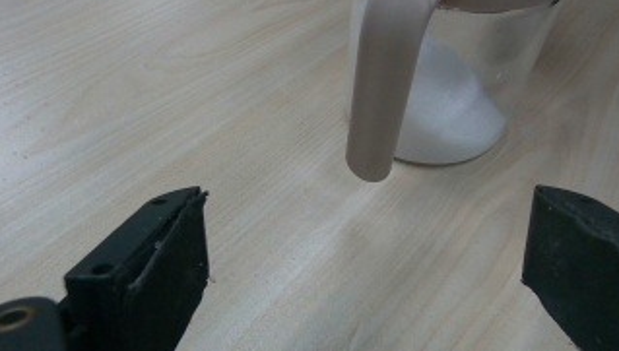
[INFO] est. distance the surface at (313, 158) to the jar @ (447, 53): 76 mm.
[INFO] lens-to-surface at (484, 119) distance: 175 mm.
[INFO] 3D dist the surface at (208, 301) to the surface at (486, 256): 106 mm.
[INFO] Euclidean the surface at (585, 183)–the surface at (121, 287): 195 mm.
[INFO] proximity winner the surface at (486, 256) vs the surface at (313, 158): The surface at (486, 256).
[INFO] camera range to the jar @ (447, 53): 147 mm.
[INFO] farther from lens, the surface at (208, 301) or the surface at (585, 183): The surface at (585, 183).
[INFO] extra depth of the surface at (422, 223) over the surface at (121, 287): 104 mm.
